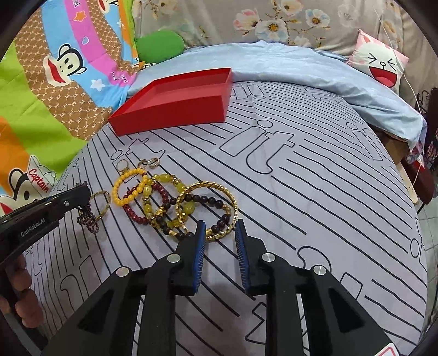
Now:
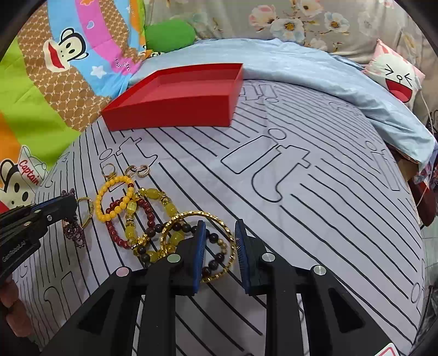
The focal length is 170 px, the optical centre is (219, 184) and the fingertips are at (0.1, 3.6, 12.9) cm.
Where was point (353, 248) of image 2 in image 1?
[339, 205]
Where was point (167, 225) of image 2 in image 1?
[179, 198]
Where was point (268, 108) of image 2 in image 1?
[257, 104]
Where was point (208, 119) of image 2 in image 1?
[205, 118]
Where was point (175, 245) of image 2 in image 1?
[187, 214]
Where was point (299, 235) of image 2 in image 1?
[290, 197]
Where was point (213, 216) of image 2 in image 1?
[217, 185]
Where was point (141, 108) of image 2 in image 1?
[144, 113]
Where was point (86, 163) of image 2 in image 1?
[98, 164]
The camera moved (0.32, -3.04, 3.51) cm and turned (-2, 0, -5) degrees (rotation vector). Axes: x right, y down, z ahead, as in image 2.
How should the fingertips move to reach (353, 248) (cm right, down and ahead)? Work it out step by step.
Same point in image 1: (339, 205)
Lens distortion: too large to triangulate
Estimated depth: about 11.3 cm
Right of the camera: about 12.4 cm
Down from the camera: about 5.9 cm
From the fingertips = (right, down, depth) - fingertips = (12.4, 5.9, 11.3) - (0.1, 3.6, 12.9) = (12.3, 2.3, -1.6) cm
Between the fingers? no
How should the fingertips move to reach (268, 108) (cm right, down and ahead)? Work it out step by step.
Same point in image 1: (257, 104)
Lens distortion: too large to triangulate
Estimated depth: about 26.7 cm
Right of the camera: about 8.6 cm
Down from the camera: about -13.2 cm
From the fingertips = (right, down, depth) - fingertips = (8.6, -13.2, 26.7) - (0.1, 3.6, 12.9) = (8.5, -16.8, 13.8) cm
Between the fingers? no
